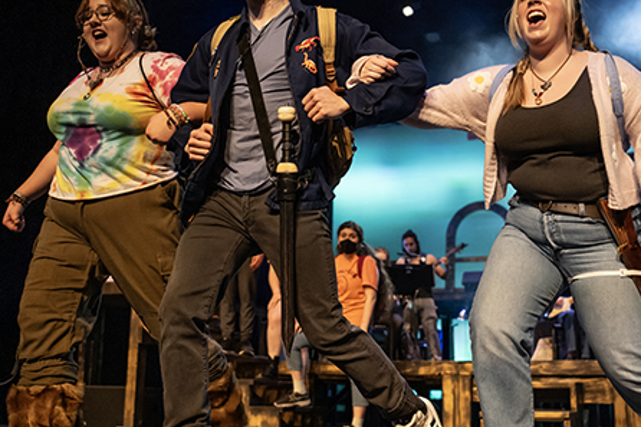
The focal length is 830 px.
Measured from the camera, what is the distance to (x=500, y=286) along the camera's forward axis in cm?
247

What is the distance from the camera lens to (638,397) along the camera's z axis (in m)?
2.38

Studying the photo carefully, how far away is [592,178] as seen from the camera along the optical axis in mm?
2449

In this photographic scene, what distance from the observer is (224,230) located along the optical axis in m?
2.60

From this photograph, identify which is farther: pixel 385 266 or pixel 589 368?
pixel 385 266

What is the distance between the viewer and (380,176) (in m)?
13.5

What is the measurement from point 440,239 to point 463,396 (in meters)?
7.14

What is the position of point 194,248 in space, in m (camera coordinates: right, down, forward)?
(-0.39, 0.11, 2.57)

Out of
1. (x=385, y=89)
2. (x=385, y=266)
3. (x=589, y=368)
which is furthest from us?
(x=385, y=266)

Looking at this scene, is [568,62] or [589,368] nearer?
[568,62]

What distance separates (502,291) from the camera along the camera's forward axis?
2.46 m

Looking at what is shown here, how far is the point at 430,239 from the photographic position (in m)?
13.3

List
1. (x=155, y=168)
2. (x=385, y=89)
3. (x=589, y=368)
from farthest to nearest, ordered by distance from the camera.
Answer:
(x=589, y=368)
(x=155, y=168)
(x=385, y=89)

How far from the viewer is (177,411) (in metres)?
2.51

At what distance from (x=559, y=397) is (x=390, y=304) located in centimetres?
181

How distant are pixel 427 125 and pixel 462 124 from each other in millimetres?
139

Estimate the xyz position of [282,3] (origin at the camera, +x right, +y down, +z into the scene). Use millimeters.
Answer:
(-129, -712, 2788)

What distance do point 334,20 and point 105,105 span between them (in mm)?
883

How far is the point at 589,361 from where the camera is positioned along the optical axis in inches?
236

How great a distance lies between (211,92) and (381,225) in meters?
10.9

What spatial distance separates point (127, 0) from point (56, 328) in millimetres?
1236

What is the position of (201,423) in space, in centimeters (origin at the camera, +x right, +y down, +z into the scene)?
(-36, 64, 252)
